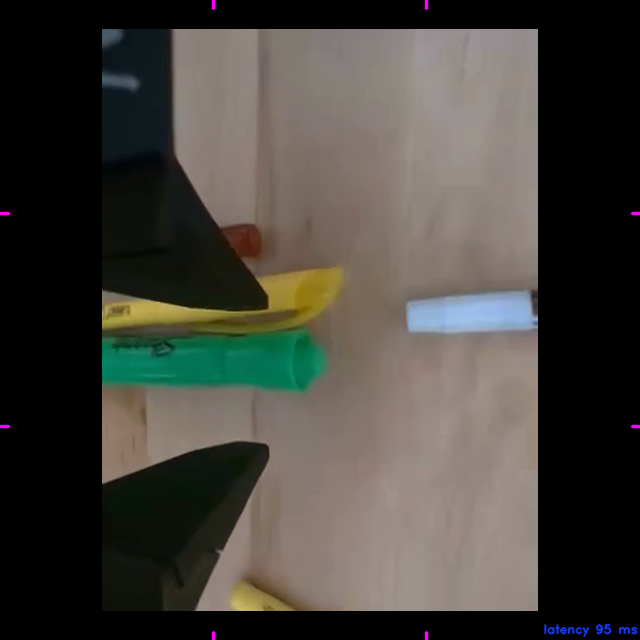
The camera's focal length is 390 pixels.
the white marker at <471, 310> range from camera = 10.5 centimetres
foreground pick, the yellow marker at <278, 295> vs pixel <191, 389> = The yellow marker at <278, 295>
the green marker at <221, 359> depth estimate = 12.1 centimetres
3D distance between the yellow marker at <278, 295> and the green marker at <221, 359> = 2.7 centimetres
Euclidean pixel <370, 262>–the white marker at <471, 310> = 3.3 centimetres
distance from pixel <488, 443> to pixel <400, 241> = 6.3 centimetres
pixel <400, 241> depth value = 11.6 centimetres
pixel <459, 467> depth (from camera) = 11.4 centimetres
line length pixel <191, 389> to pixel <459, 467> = 9.8 centimetres
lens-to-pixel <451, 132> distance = 11.0 centimetres
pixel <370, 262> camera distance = 12.0 centimetres
